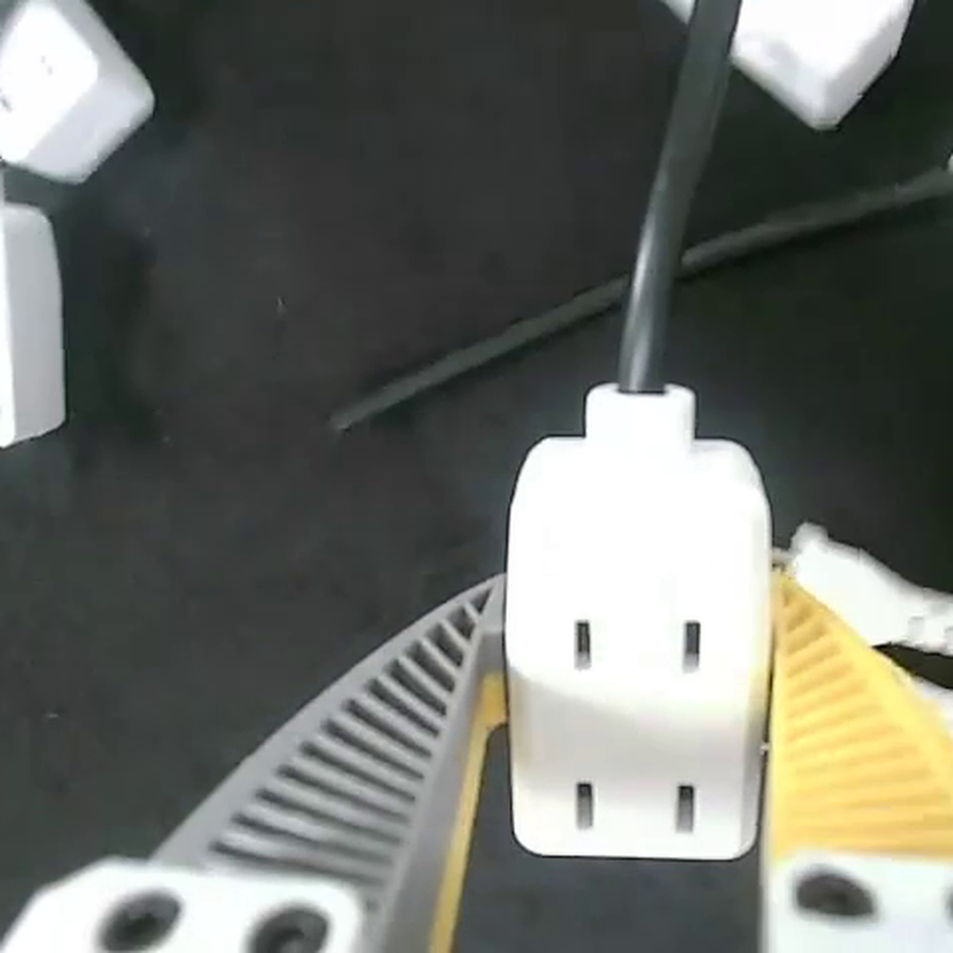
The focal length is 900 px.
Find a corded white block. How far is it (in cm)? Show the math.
Pixel: (638, 521)
Edge pixels: (638, 396), (638, 856)
Apparent size = 856 - 396 = 460 px
Real size: about 6.0 cm
Distance = focal length * real size / apparent size = 900 * 6.0 / 460 = 11.7 cm
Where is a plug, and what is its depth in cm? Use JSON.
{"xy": [64, 98], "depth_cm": 17.9}
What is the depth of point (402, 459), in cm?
19.2
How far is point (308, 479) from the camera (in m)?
0.195
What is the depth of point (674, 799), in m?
0.116
